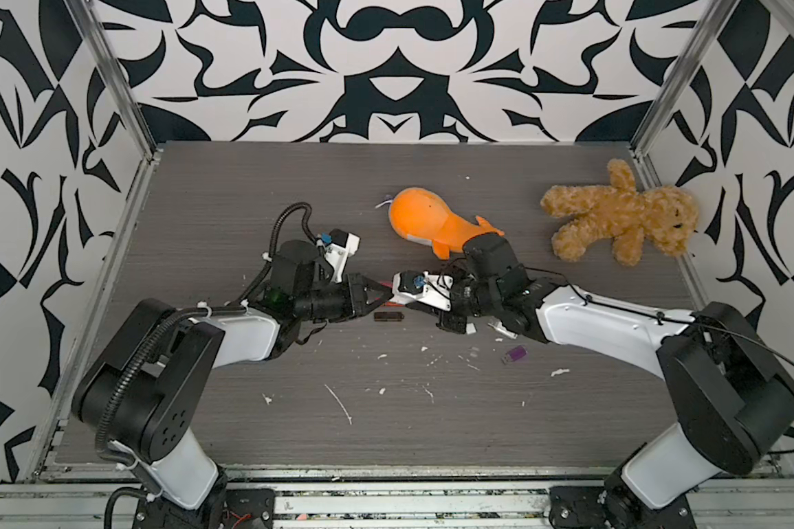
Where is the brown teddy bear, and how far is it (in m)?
(663, 218), 1.000 m
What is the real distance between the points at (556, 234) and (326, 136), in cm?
57.1
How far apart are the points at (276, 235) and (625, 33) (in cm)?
81.6
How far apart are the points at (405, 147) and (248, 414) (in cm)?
67.0
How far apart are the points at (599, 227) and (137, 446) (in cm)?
88.1
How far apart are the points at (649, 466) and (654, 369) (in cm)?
17.6
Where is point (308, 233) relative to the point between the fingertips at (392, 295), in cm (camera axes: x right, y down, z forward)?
-13.9, -10.6, -3.0
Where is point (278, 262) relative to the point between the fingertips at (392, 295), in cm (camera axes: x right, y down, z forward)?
-16.6, -7.4, -15.1
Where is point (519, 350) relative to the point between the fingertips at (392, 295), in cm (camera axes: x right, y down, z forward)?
22.4, 10.2, 3.8
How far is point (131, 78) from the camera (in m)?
1.121
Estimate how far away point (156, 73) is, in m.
1.115
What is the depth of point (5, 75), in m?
0.793
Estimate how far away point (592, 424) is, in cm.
84.4
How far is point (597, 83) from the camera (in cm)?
114.5
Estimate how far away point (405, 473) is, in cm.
81.1
